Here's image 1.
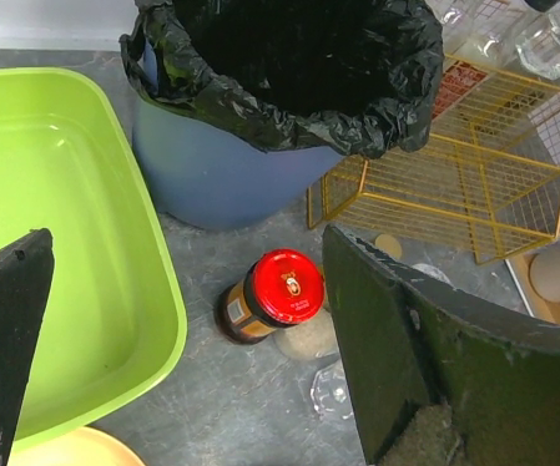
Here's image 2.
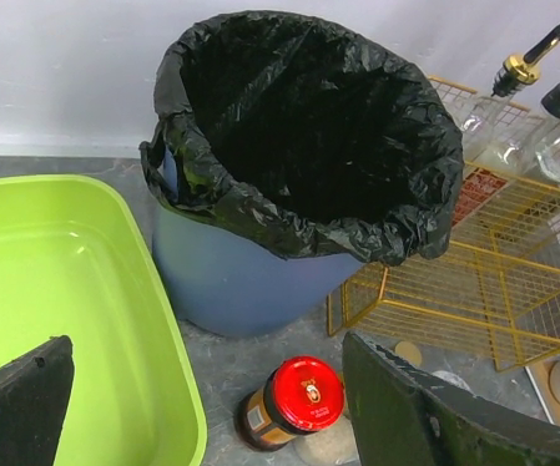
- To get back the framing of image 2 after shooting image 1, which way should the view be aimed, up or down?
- Up
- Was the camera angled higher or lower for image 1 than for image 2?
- Lower
